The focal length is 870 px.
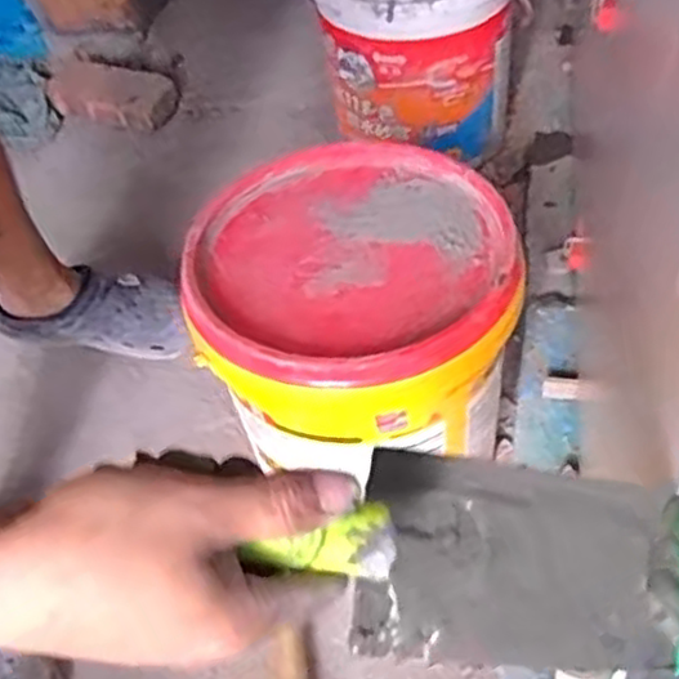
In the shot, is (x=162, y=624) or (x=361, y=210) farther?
(x=361, y=210)

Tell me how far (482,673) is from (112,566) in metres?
0.68

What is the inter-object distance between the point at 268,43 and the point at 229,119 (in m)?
0.24

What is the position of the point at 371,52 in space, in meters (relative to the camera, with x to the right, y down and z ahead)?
(0.049, -0.408, 1.252)

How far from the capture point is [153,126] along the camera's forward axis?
62.25 inches

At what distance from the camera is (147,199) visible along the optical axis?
1487 millimetres

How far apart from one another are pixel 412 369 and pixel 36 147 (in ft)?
3.76

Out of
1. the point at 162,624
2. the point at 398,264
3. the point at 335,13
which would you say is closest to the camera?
the point at 162,624

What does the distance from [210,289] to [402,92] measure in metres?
0.60

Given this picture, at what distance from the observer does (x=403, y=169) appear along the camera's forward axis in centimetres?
90.5

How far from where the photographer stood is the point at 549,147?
1393 millimetres

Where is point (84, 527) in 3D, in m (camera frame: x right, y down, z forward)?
(-0.083, 0.062, 0.293)

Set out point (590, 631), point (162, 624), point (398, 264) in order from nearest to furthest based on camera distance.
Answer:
point (162, 624), point (590, 631), point (398, 264)

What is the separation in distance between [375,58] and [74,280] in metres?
0.52

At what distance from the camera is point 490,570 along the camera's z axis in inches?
15.93

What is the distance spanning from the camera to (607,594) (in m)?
0.41

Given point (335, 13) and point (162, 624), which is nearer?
point (162, 624)

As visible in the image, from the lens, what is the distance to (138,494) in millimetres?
302

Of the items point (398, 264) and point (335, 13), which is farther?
point (335, 13)

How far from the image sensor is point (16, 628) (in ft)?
0.93

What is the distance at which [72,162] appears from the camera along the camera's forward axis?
5.299 feet

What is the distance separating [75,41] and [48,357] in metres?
0.75

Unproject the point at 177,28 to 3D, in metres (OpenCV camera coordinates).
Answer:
(-0.310, -0.601, 1.743)
